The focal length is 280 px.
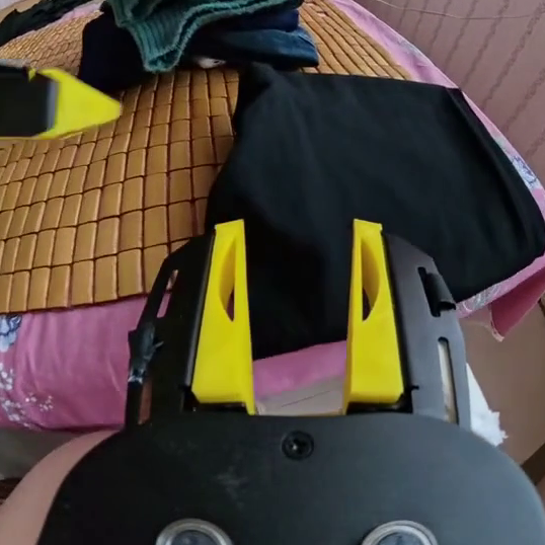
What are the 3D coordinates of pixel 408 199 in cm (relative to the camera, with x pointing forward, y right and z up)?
(25.4, 13.4, 6.9)

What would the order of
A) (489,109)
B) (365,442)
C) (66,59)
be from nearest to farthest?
(365,442) → (66,59) → (489,109)

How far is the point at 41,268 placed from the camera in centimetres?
24.7

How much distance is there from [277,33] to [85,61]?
30.1 cm

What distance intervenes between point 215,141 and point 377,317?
0.31 meters

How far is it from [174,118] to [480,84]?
38.02 inches

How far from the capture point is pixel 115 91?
0.34 m

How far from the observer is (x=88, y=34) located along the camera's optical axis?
0.29 metres

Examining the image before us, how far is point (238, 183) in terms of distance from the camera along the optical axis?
23.4 centimetres

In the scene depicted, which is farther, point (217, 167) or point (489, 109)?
point (489, 109)

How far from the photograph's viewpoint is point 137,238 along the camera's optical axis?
0.869ft

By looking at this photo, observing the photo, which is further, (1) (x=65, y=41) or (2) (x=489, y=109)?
(2) (x=489, y=109)

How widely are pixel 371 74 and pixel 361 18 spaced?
14.13 inches

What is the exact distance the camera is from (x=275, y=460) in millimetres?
48

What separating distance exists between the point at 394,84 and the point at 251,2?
0.733 ft

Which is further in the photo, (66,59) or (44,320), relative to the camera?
(66,59)

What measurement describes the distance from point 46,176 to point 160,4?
265 millimetres

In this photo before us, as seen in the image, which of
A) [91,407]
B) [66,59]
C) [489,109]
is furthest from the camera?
[489,109]

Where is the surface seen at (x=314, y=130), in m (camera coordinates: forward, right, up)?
(0.271, 0.043, 0.148)

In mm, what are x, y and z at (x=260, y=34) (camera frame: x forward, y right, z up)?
(327, -24, 345)

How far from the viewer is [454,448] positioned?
0.146 feet

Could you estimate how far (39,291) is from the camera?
0.24 metres

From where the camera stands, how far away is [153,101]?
1.129ft
